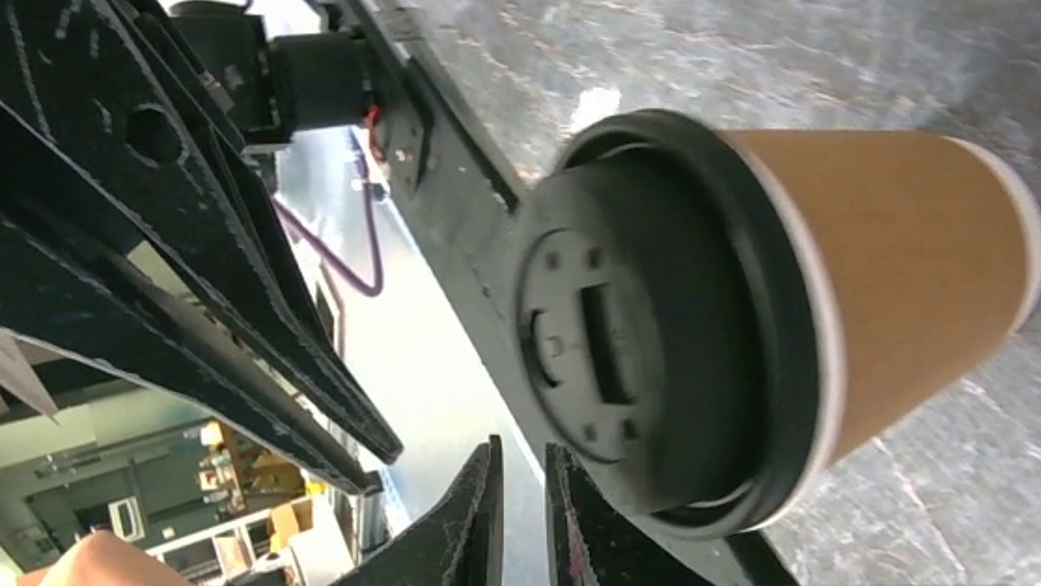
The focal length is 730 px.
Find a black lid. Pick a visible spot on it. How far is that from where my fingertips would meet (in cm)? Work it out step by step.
Where the fingertips would meet: at (524, 462), depth ≈ 14.9 cm
Black lid: at (663, 312), depth ≈ 12.1 cm
Forward = object depth − fingertip depth = 12.1 − 14.9 = -2.8 cm
Right of the fingertips ≈ 2.3 cm
Down from the fingertips ≈ -2.9 cm
Distance = √(forward² + right² + down²) = √((-2.8)² + 2.3² + (-2.9)²) = 4.6 cm
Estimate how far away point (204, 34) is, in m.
0.434
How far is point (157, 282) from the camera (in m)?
0.129
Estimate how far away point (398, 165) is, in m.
0.506
